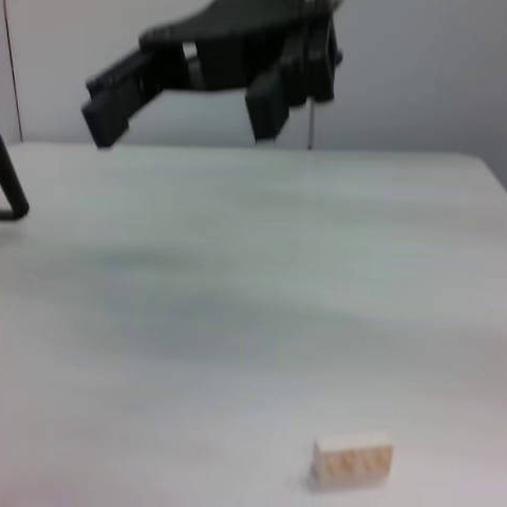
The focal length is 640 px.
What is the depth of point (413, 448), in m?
0.29
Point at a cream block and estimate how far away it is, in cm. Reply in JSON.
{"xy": [353, 461], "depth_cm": 26.9}
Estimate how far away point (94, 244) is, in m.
0.52
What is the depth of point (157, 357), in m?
0.36
